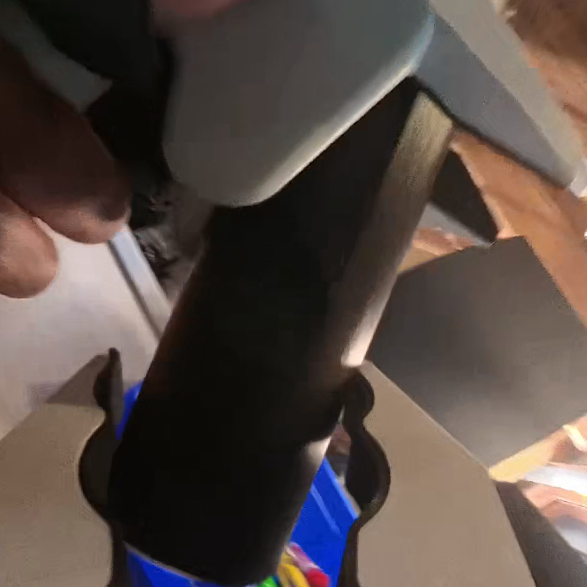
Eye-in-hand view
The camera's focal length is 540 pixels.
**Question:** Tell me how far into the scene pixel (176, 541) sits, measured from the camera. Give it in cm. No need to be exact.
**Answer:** 10

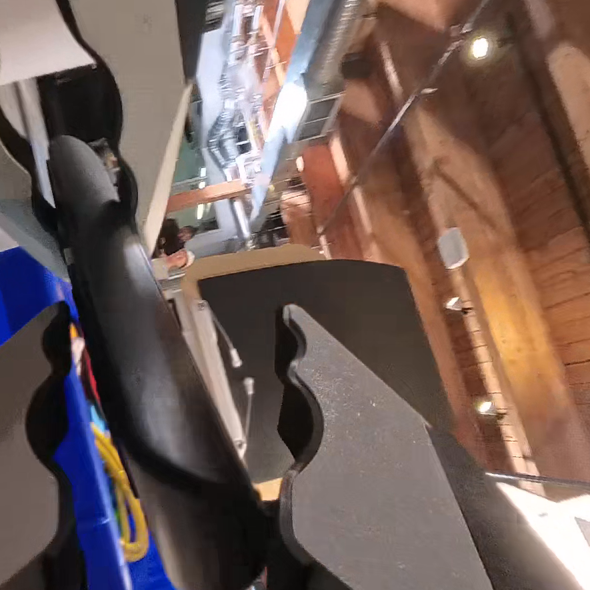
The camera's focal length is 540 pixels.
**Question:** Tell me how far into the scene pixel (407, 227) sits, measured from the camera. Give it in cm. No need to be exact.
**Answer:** 536

